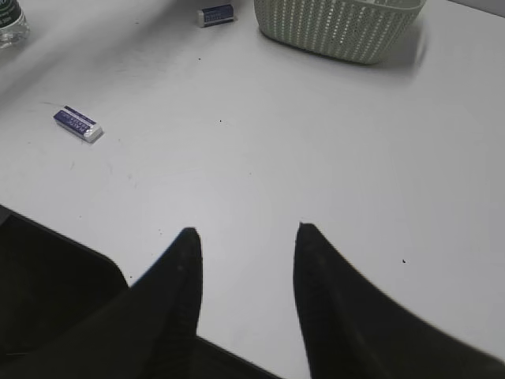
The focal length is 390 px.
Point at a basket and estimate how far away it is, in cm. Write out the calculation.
Position in the image: (357, 31)
Opposite edges: (262, 31), (403, 31)
Apparent span = 403 - 262 = 141 px
Actual span: about 17.4 cm
Distance from the camera = focal length * actual span / apparent span = 390 * 17.4 / 141 = 48.1 cm
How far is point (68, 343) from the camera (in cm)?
6.4
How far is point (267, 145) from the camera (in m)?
0.422
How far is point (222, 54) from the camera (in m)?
0.497
